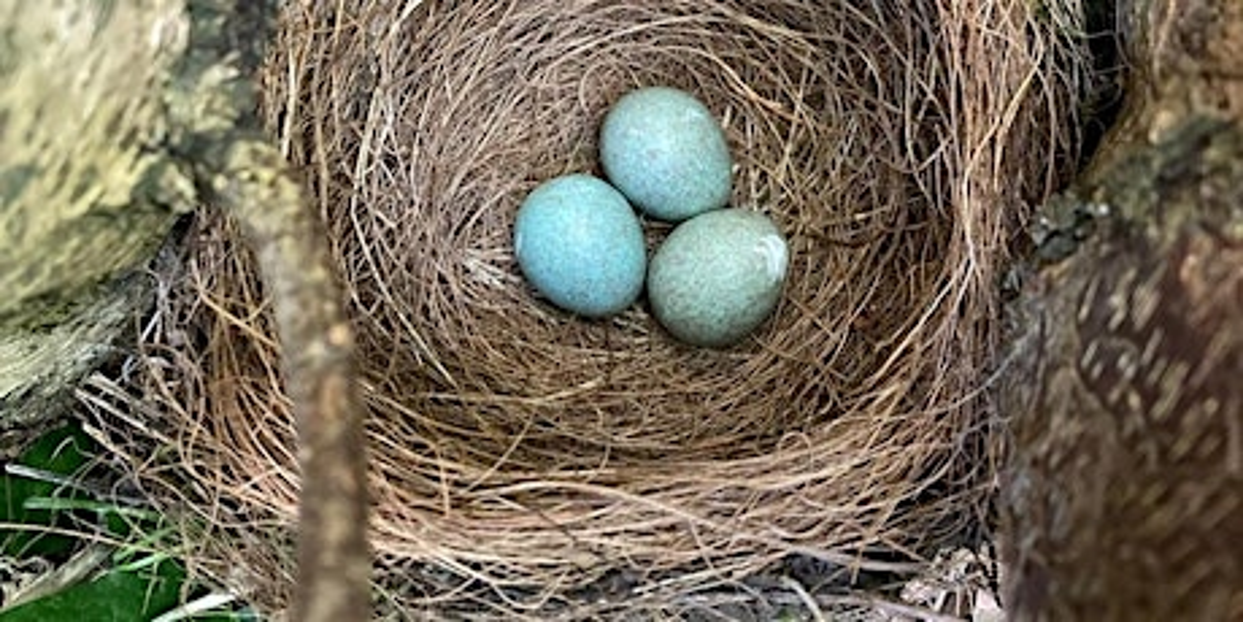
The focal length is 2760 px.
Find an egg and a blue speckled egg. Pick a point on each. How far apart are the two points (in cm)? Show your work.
Egg: pixel (717, 277), depth ~ 48.8 cm
Blue speckled egg: pixel (582, 244), depth ~ 49.0 cm
Difference across the image ~ 2.5 cm
Depth difference = 49.0 - 48.8 = 0.2 cm
Straight-line distance = sqrt(difference across the image**2 + depth difference**2) = sqrt(2.5**2 + 0.2**2) = 2.5 cm
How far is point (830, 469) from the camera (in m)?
0.45
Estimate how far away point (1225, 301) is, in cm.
37.7
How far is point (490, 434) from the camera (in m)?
0.47
